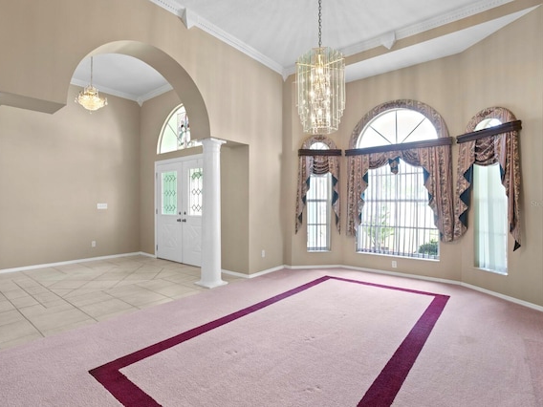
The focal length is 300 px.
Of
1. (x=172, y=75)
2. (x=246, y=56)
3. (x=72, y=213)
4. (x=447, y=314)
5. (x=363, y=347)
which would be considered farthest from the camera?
(x=72, y=213)

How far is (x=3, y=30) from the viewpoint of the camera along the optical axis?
8.49 ft

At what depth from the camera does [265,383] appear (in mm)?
2242

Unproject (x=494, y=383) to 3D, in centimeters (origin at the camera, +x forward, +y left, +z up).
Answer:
(228, -164, -132)

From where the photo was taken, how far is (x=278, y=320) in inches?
135

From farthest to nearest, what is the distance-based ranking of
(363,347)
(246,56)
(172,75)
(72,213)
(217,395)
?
1. (72,213)
2. (246,56)
3. (172,75)
4. (363,347)
5. (217,395)

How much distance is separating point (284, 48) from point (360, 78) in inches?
66.4

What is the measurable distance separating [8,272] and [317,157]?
20.7ft

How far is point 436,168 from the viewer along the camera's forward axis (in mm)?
5073

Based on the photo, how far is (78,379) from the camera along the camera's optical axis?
223cm

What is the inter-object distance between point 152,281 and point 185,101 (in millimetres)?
3024

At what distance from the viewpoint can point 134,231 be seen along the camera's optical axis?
7.63 m

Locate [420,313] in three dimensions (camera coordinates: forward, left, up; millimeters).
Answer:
(3683, -1772, -1320)

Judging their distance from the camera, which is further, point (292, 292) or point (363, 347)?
point (292, 292)

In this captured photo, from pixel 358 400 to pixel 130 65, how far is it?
21.2 feet

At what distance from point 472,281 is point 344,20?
4.41 m

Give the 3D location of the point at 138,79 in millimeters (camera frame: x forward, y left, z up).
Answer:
(6559, 2941, 2725)

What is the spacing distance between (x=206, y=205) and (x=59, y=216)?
3.75 meters

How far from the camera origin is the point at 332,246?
20.2 ft

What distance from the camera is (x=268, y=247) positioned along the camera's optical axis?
5779 millimetres

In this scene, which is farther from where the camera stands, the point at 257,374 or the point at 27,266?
the point at 27,266

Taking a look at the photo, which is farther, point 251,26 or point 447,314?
point 251,26

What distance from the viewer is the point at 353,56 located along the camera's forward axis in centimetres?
535
